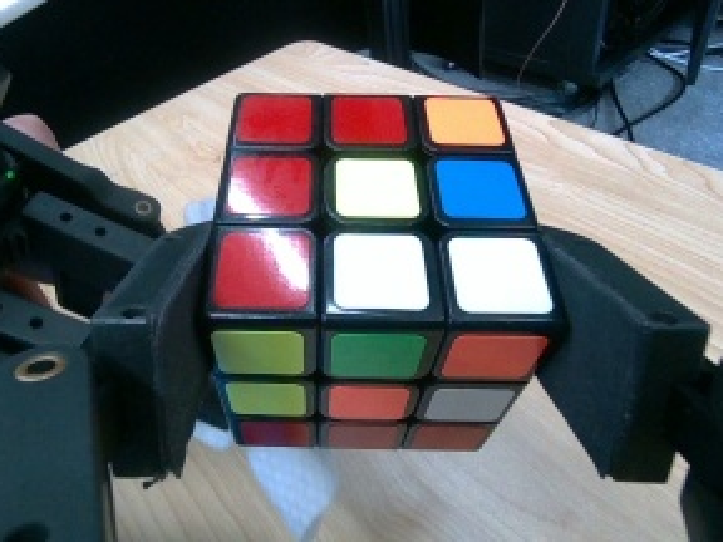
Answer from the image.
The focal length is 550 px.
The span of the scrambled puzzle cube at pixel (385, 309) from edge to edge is 4.8 cm.
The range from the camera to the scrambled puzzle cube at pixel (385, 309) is 7.2 cm.
